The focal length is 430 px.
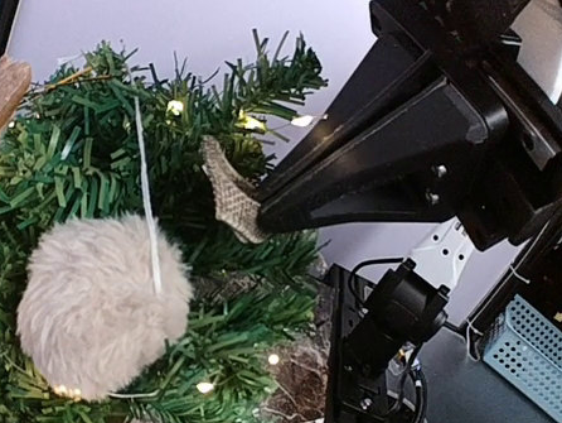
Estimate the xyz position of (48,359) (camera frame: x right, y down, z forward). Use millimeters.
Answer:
(-59, 38, 95)

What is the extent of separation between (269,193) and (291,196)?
1.0 cm

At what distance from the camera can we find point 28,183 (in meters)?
0.115

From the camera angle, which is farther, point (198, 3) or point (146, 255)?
point (198, 3)

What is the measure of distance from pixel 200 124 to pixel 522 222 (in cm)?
12.5

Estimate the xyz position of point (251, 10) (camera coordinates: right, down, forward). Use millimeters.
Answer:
(-37, -295, 592)

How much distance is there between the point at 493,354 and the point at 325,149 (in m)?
0.691

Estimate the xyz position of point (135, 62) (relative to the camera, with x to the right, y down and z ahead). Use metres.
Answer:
(-0.228, -0.241, 0.638)

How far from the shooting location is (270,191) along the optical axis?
0.150 meters

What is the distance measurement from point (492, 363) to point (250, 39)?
26.14 inches

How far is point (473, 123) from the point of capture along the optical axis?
4.67 inches

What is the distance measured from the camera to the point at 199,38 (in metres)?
0.615

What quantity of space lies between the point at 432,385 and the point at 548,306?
1.375 feet

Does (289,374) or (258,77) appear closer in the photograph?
(258,77)

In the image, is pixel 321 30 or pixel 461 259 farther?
pixel 321 30

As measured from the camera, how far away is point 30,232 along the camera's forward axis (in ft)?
0.388

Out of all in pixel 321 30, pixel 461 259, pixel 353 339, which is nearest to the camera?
pixel 461 259

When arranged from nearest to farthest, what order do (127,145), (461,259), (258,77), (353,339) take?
(127,145) → (258,77) → (461,259) → (353,339)

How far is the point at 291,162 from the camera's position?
147 millimetres

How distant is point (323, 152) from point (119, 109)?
0.229 ft

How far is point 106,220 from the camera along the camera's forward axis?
115 millimetres

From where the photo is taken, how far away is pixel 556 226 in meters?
0.630

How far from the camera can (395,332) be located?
1.532 feet
